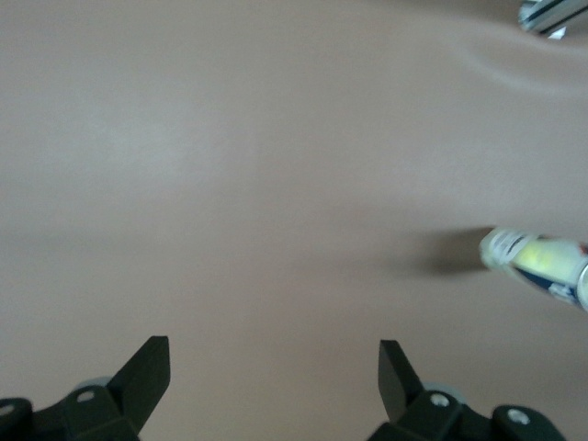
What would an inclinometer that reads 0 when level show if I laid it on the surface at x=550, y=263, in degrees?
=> 82 degrees
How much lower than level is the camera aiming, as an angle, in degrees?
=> 83 degrees
